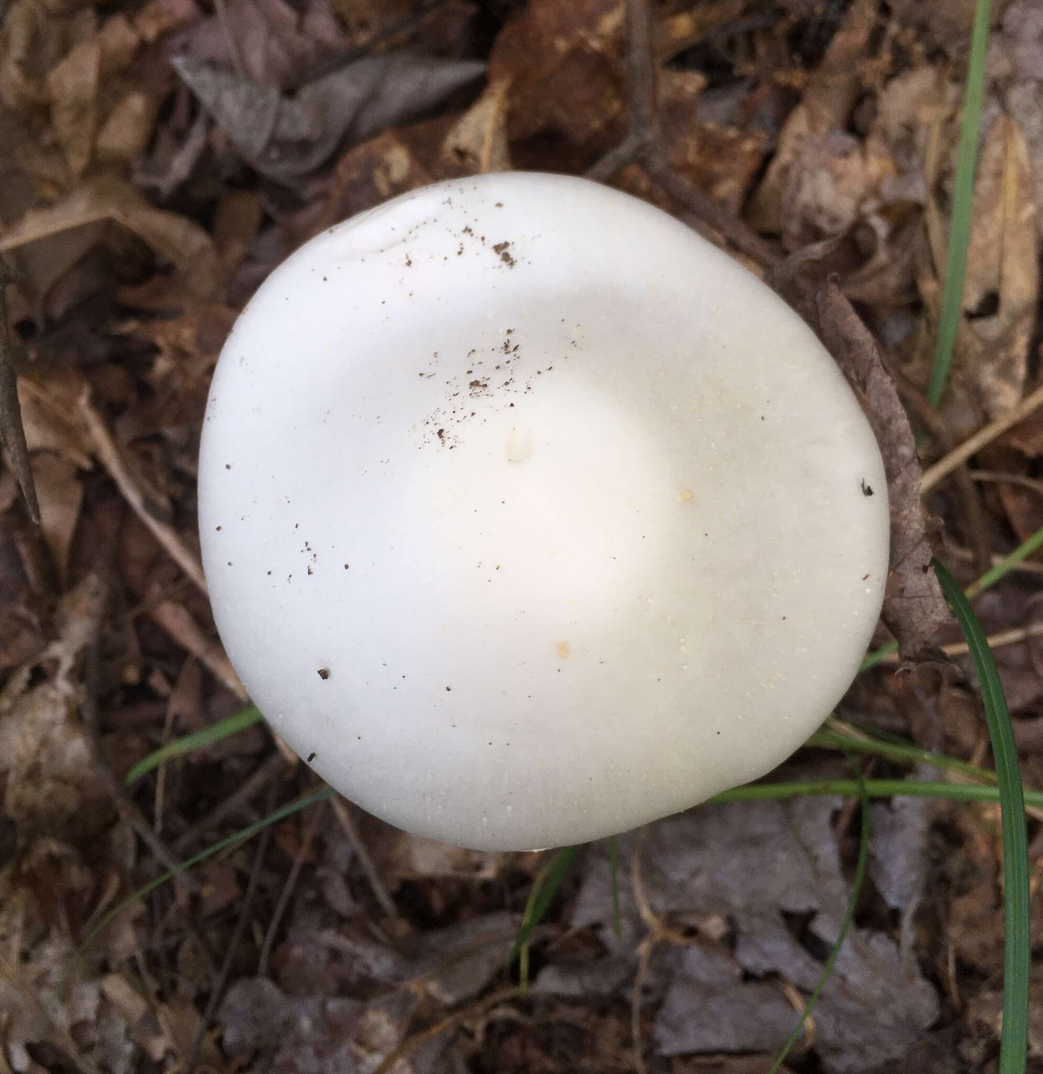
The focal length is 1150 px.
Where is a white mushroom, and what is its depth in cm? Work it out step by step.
Position in the image: (538, 511)
Endpoints: (227, 350), (849, 678)
Span in the image = √((849 − 227)² + (678 − 350)²) = 703 px
Real span ≈ 7.9 cm
Depth = focal length × real span ÷ span in the image = 1150 × 7.9 ÷ 703 = 12.9 cm
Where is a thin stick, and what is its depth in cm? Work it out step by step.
Position in the image: (138, 494)
Endpoints: (77, 404), (204, 593)
Span in the image = √((204 − 77)² + (593 − 404)²) = 228 px
Real span ≈ 3.7 cm
Depth = focal length × real span ÷ span in the image = 1150 × 3.7 ÷ 228 = 18.7 cm
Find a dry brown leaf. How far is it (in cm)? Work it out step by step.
Position in the image: (900, 470)
Endpoints: (836, 286), (923, 646)
Span in the image = √((923 − 836)² + (646 − 286)²) = 370 px
Real span ≈ 4.8 cm
Depth = focal length × real span ÷ span in the image = 1150 × 4.8 ÷ 370 = 14.9 cm
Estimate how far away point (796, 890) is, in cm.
16.6
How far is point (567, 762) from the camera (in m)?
0.125
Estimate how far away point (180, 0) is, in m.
0.191
